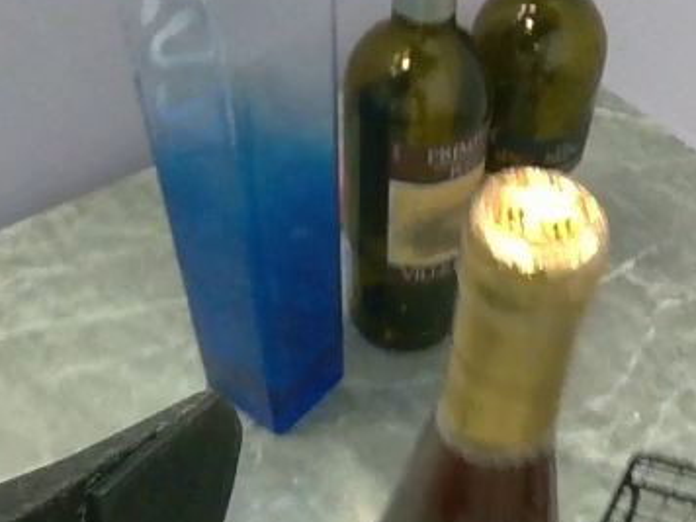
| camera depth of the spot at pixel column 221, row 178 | 36 centimetres |
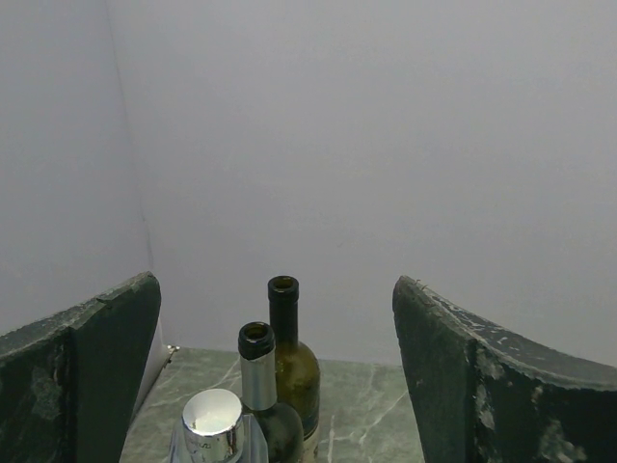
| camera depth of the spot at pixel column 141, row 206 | 65 centimetres |
